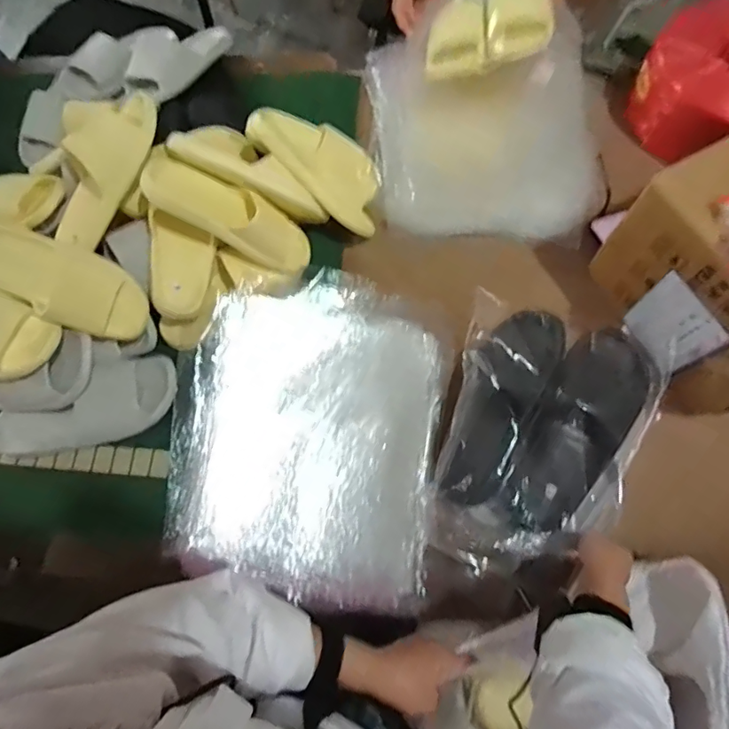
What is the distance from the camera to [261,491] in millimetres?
679

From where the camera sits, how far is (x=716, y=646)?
0.536m

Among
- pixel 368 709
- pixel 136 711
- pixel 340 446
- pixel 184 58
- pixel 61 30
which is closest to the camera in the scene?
pixel 136 711

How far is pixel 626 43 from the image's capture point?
1.061m

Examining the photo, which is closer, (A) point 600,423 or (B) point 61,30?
(A) point 600,423

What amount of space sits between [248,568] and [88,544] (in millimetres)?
246

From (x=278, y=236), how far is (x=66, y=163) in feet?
1.044

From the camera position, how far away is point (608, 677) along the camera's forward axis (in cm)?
40.3

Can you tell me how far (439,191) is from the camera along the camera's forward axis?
31.39 inches

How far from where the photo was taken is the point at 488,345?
0.677m

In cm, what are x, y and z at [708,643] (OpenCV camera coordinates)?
(38.2, 31.0, 54.7)

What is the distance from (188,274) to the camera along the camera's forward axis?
2.376 feet

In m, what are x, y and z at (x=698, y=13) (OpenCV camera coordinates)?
(0.500, -0.525, 0.738)

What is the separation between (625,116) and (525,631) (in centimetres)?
85.5

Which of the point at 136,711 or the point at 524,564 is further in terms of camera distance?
the point at 524,564

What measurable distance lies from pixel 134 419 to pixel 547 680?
634 mm

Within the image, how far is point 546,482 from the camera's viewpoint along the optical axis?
2.106 feet

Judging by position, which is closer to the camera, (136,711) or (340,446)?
(136,711)

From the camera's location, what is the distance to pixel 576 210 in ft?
2.588

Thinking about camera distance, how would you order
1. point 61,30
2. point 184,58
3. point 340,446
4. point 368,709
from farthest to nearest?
1. point 61,30
2. point 184,58
3. point 340,446
4. point 368,709

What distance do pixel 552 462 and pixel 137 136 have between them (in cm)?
70.0

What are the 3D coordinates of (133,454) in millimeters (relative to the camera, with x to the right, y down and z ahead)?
(-342, 133, 729)

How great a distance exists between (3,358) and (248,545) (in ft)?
1.320
